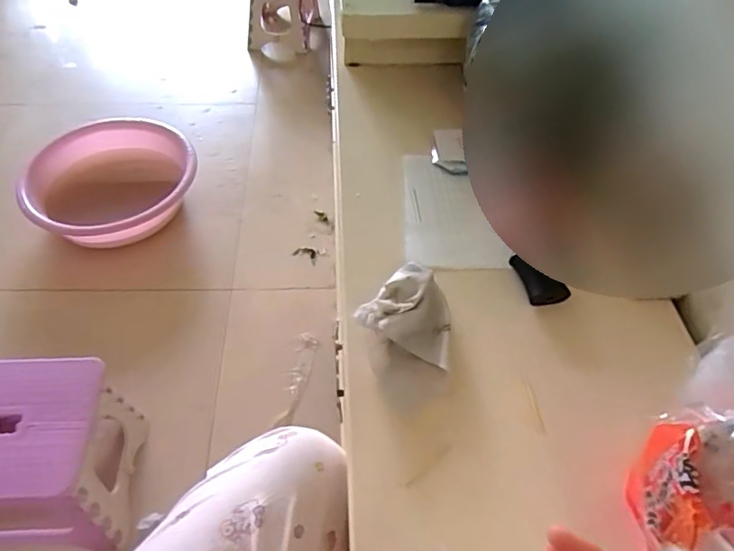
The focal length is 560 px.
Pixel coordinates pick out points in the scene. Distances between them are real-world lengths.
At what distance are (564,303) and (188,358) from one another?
2.028ft

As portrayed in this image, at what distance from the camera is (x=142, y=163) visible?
1.20m

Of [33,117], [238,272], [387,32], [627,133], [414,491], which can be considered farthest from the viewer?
[33,117]

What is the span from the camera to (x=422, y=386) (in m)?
0.62

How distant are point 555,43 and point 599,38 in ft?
0.17

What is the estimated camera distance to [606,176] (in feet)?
2.35

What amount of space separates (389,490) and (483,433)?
11.0 centimetres

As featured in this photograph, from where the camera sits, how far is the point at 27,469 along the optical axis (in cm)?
64.2

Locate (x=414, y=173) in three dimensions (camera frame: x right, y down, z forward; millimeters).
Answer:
(70, -156, 844)

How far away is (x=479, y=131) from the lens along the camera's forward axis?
2.629 ft

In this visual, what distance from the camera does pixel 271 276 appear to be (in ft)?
3.53

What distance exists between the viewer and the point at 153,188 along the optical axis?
48.20 inches

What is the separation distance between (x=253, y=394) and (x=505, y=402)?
0.47 m

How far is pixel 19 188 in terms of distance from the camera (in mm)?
984

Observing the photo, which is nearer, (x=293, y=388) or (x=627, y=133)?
(x=627, y=133)

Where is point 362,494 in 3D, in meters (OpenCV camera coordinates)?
(-0.006, 0.212, 0.577)

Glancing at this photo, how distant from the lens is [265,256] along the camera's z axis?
1.11m

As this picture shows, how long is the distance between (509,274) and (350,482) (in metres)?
0.31

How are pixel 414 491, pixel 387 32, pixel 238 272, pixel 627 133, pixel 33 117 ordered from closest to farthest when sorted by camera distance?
1. pixel 414 491
2. pixel 627 133
3. pixel 387 32
4. pixel 238 272
5. pixel 33 117

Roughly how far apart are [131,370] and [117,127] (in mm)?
543

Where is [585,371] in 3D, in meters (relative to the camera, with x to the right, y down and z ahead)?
(0.234, 0.100, 0.639)

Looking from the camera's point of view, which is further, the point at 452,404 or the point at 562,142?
the point at 562,142

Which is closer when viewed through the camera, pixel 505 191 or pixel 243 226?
pixel 505 191
